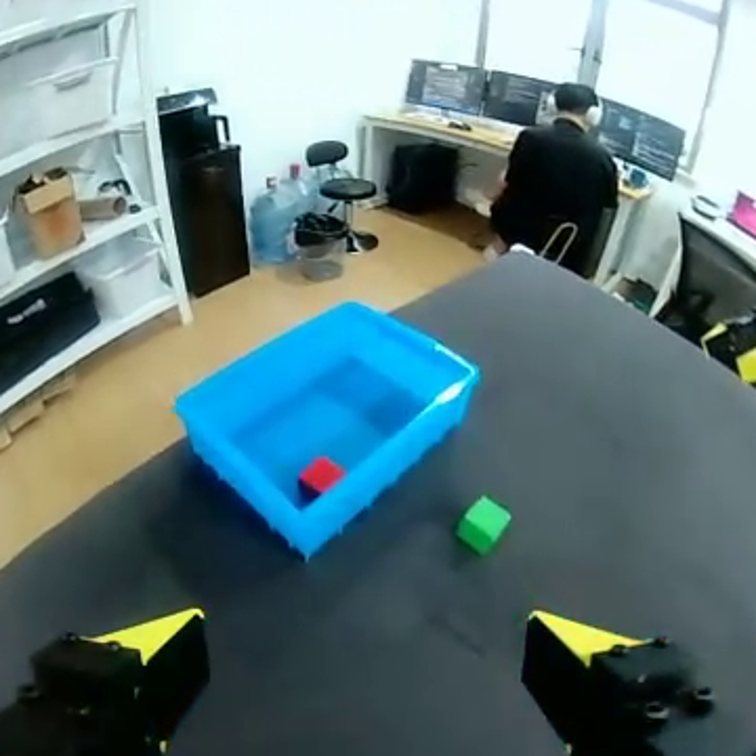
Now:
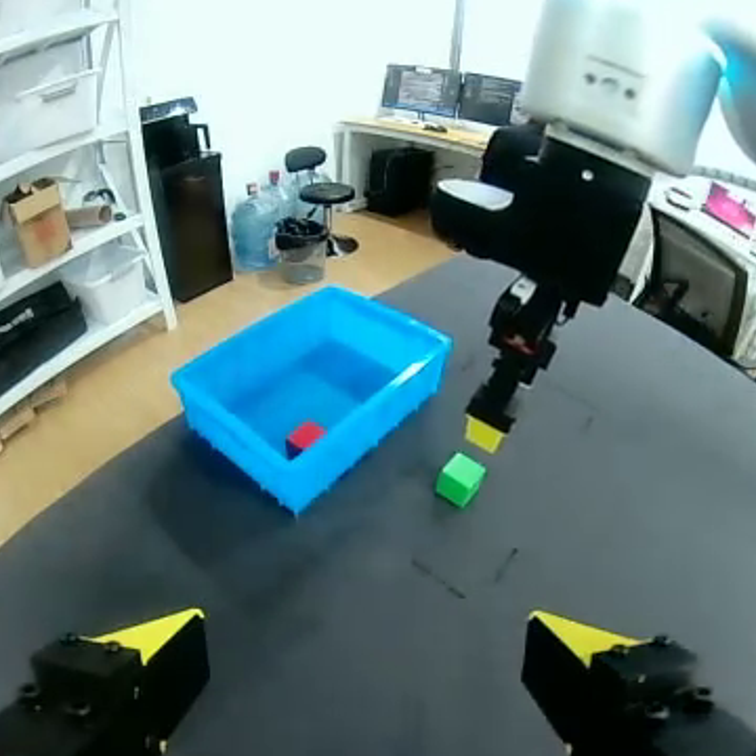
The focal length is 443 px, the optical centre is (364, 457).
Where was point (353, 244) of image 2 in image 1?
[374, 241]
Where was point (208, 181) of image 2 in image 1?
[227, 174]
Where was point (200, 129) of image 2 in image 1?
[219, 120]
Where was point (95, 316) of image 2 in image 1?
[108, 308]
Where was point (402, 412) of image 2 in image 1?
[424, 445]
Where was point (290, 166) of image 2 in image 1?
[311, 160]
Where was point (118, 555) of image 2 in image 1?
[118, 593]
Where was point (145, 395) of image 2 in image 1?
[157, 393]
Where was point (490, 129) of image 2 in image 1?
[516, 128]
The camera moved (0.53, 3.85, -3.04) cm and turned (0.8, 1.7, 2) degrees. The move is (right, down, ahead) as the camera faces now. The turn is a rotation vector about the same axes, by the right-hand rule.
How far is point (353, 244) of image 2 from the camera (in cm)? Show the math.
Match in image 1: (374, 241)
Lens distortion: too large to triangulate
Depth ≈ 231.5 cm
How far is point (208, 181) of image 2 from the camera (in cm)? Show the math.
Match in image 1: (227, 174)
Lens distortion: too large to triangulate
Depth ≈ 158.4 cm
